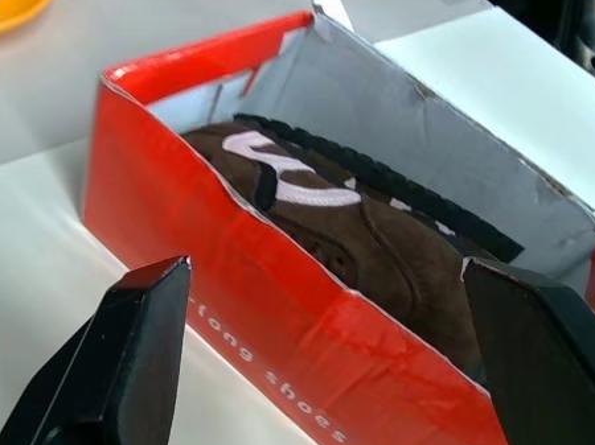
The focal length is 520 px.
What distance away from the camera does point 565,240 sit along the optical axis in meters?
0.238

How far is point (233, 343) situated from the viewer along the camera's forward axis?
0.675ft

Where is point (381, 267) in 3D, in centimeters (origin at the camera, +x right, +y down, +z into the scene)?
(3.4, 1.9, 21.6)

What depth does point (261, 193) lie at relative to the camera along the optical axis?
8.63 inches

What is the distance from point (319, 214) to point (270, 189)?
23 millimetres

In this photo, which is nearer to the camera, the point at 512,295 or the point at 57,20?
the point at 512,295

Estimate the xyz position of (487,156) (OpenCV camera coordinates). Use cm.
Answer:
(8.8, -3.1, 24.8)

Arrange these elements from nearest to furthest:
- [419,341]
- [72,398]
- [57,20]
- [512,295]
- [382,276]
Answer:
[72,398] → [512,295] → [419,341] → [382,276] → [57,20]

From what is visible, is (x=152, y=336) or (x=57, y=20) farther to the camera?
(x=57, y=20)

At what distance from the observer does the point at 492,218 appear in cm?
25.2

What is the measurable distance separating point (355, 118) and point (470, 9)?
431 millimetres

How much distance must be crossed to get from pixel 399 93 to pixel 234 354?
14.7 cm

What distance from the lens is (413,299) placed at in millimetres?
210

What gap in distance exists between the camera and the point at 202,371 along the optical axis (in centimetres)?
20.6

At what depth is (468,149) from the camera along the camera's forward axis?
0.251 metres

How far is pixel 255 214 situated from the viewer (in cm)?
16.4

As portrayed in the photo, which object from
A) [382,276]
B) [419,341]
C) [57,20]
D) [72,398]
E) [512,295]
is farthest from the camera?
[57,20]

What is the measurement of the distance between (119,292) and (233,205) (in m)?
0.090

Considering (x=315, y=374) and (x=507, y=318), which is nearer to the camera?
(x=507, y=318)

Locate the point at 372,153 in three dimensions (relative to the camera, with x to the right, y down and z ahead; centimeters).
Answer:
(3.8, -3.5, 27.3)

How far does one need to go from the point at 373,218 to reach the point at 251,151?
0.061m

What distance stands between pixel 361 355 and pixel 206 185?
74 millimetres

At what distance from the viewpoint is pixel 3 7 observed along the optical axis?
12.04 inches
